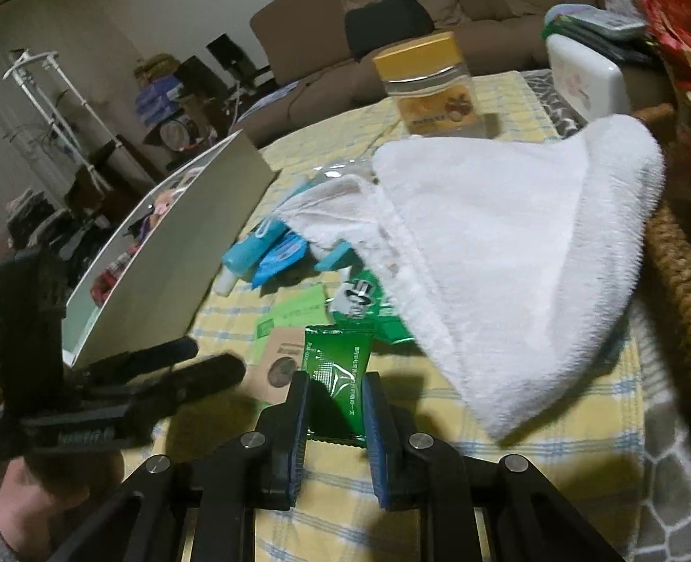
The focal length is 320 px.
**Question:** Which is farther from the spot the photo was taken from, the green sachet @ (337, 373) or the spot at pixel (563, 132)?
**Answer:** That's the spot at pixel (563, 132).

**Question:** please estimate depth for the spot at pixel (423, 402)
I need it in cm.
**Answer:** Somewhere near 16.2 cm.

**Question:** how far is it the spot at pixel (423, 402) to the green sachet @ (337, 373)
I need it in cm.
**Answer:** About 6.3 cm, straight-line.

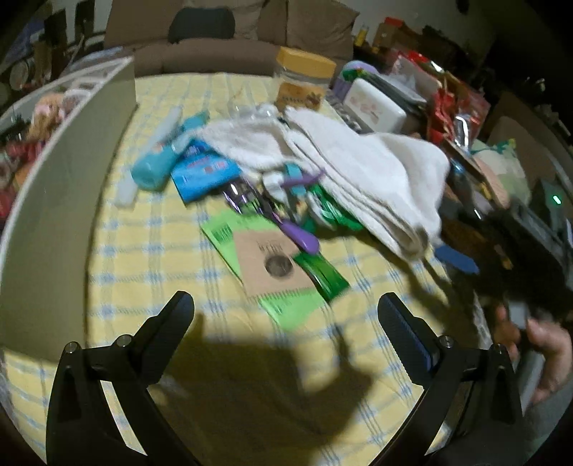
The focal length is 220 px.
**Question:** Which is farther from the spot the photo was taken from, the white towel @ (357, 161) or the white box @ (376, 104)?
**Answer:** That's the white box.

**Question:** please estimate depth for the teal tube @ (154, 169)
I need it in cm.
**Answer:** Somewhere near 18.2 cm.

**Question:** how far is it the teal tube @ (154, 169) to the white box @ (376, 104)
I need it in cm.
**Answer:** About 40.6 cm, straight-line.

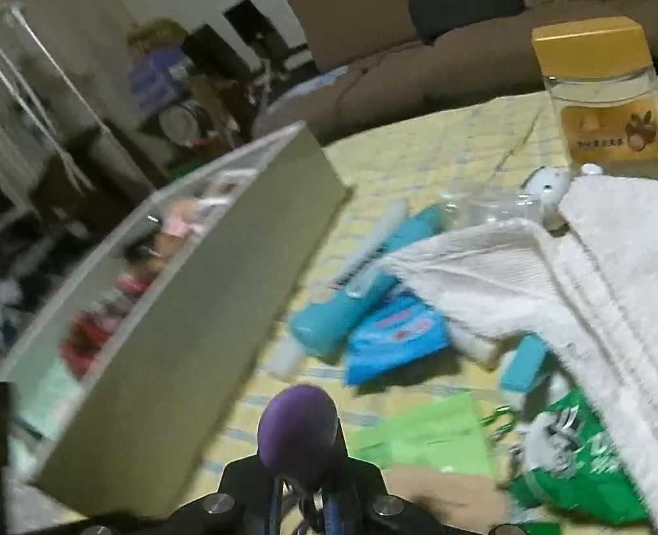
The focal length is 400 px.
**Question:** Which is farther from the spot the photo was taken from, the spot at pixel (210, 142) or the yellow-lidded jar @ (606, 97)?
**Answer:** That's the spot at pixel (210, 142).

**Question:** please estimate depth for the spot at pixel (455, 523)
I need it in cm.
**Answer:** Somewhere near 13.6 cm.

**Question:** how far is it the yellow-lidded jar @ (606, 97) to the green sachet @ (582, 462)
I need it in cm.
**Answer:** About 23.3 cm, straight-line.

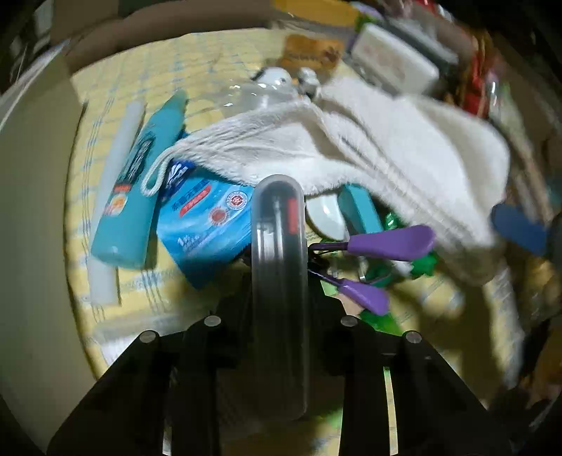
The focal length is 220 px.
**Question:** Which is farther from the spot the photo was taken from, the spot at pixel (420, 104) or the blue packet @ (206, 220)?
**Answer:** That's the spot at pixel (420, 104).

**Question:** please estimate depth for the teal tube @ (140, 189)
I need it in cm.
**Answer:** Somewhere near 10.8 cm.

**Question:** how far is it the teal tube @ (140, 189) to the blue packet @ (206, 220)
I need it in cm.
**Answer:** About 4.6 cm, straight-line.

